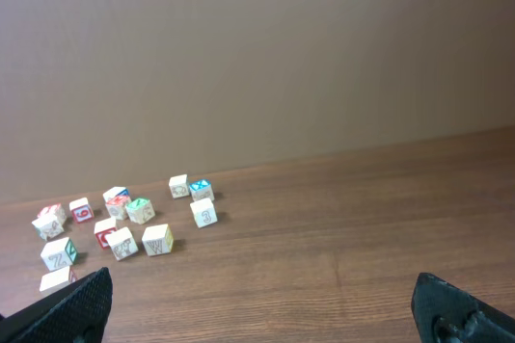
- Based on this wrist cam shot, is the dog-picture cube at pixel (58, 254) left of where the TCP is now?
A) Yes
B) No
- A) Yes
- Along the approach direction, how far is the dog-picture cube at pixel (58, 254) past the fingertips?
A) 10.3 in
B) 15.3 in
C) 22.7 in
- A) 10.3 in
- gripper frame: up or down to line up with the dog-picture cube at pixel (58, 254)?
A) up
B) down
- B) down
